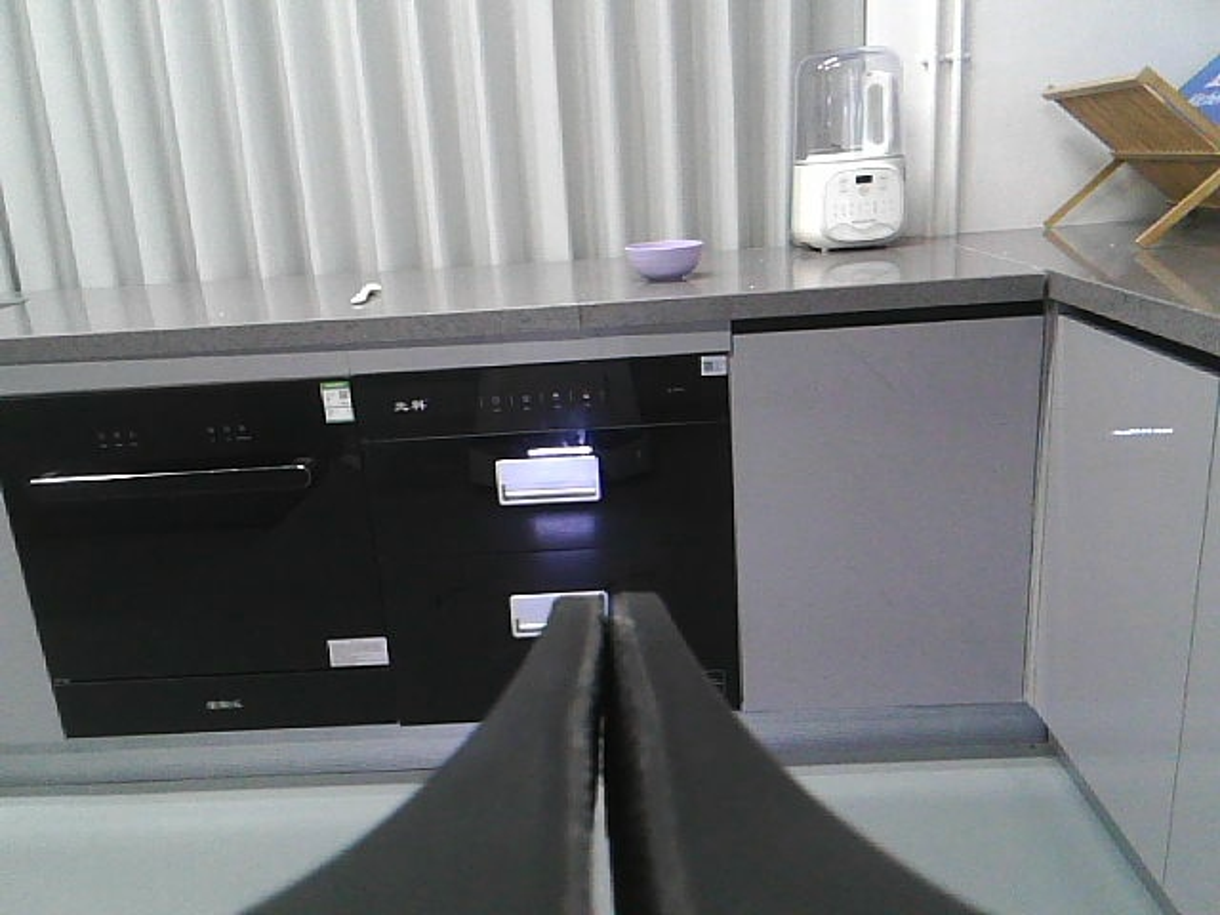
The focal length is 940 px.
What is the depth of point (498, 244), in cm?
200.4
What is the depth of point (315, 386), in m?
1.456
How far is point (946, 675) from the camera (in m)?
1.568
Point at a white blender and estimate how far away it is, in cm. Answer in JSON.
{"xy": [849, 155], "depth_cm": 177.6}
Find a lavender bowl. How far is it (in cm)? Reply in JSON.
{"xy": [666, 258], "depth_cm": 152.5}
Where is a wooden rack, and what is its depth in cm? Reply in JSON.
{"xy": [1144, 134], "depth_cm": 165.6}
